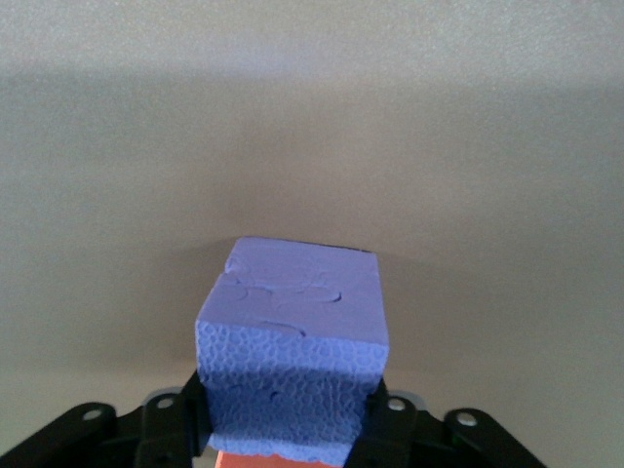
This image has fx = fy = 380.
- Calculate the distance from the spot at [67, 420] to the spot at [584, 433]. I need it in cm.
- 24.9 centimetres
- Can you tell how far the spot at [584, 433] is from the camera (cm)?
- 20.8 centimetres
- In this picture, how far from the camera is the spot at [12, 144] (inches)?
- 5.7 inches
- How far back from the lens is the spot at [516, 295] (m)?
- 0.172 metres
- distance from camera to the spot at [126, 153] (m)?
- 0.147 metres
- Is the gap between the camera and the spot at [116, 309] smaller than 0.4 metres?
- Yes
